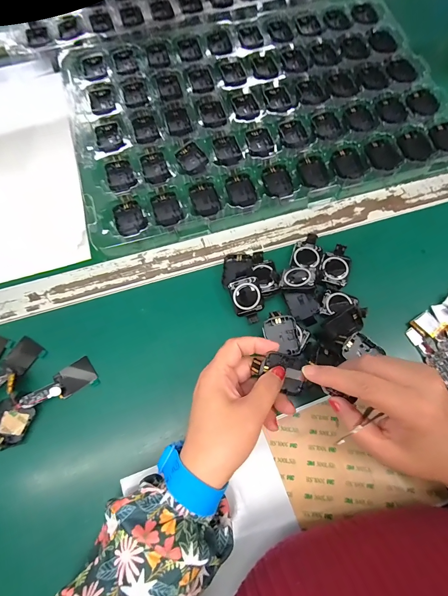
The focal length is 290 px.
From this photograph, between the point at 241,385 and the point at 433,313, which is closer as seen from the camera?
the point at 241,385

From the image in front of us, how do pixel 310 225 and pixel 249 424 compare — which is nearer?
pixel 249 424

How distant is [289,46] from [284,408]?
0.520 metres

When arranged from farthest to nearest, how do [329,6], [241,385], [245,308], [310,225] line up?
[329,6], [310,225], [245,308], [241,385]

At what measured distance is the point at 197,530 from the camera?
0.185 metres

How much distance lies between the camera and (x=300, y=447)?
26.6cm

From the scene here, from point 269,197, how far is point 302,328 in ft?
0.551

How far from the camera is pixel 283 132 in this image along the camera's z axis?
0.404m

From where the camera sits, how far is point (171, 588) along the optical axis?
0.179 metres

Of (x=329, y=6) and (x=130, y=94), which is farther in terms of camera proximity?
(x=329, y=6)

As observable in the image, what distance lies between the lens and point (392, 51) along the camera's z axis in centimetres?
45.7

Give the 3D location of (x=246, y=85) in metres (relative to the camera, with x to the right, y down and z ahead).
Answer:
(0.034, -0.294, 0.439)

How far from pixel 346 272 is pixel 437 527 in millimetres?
245

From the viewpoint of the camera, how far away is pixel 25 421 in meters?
0.283

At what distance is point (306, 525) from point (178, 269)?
0.935 feet

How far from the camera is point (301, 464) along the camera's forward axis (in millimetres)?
260

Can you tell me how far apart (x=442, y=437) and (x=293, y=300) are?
0.587 ft

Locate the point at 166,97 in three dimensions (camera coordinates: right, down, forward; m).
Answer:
(-0.077, -0.273, 0.438)

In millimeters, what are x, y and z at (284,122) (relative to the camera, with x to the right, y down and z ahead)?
(82, -229, 409)

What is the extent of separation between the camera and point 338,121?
1.336 ft

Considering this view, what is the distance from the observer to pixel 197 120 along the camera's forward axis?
41.7 cm

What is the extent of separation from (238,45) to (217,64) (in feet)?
0.162

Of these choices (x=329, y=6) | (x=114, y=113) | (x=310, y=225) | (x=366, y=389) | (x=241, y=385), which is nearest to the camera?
(x=366, y=389)
